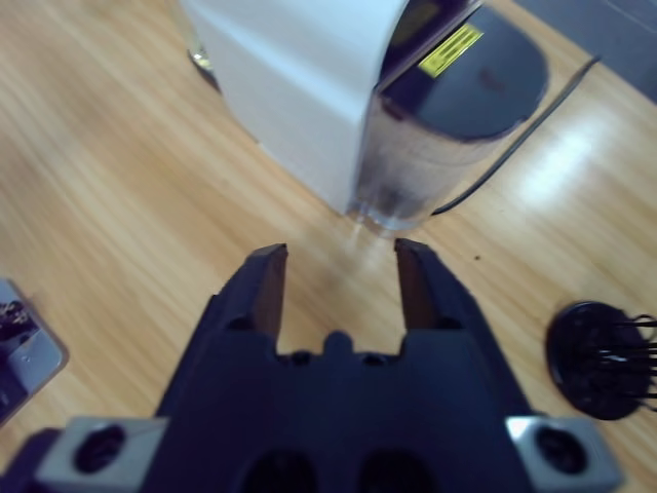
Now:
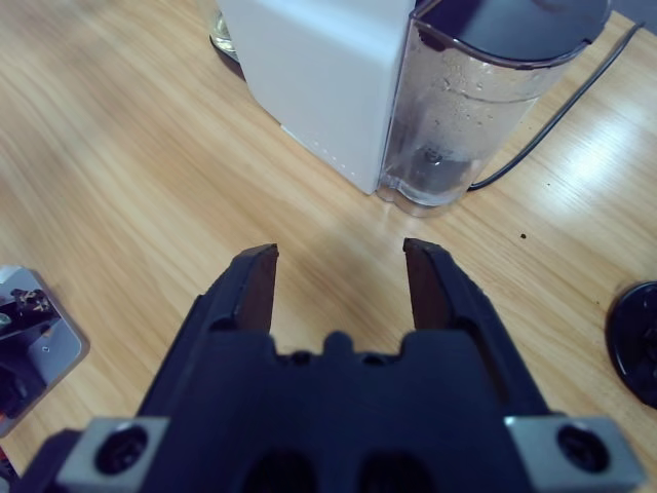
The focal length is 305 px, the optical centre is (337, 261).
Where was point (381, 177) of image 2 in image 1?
[352, 201]
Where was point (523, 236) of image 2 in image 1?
[476, 258]
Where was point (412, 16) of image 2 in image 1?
[375, 89]
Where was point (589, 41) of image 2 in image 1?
[526, 116]
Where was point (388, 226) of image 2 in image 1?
[358, 244]
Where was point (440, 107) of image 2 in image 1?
[401, 159]
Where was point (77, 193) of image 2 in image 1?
[52, 203]
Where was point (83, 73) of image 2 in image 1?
[57, 77]
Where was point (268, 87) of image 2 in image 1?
[247, 110]
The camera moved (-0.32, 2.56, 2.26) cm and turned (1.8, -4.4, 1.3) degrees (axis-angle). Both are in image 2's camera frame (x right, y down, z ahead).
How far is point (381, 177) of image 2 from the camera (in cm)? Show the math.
Same point in image 1: (352, 201)
Lens distortion: small
With the camera's turn undone = (352, 201) rotated by (-1.8, 4.4, -1.3) degrees = (374, 210)
Parallax in y = 210 - 177 = 33 px
Pixels from centre = 210 - 261 = -51 px
Depth = (focal length * move down - pixels from centre * move ahead) / parallax = (305 * 2.56 - (-51) * 2.26) / 33 = (780.8 - (-115.26)) / 33 = 896.06 / 33 = 27.2 cm
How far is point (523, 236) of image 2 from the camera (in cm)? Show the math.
Same point in image 1: (476, 258)
Lens distortion: small
With the camera's turn undone = (476, 258) rotated by (-1.8, 4.4, -1.3) degrees = (505, 264)
Parallax in y = 264 - 236 = 28 px
Pixels from centre = 264 - 261 = 3 px
Depth = (focal length * move down - pixels from centre * move ahead) / parallax = (305 * 2.56 - 3 * 2.26) / 28 = (780.8 - 6.78) / 28 = 774.02 / 28 = 27.6 cm
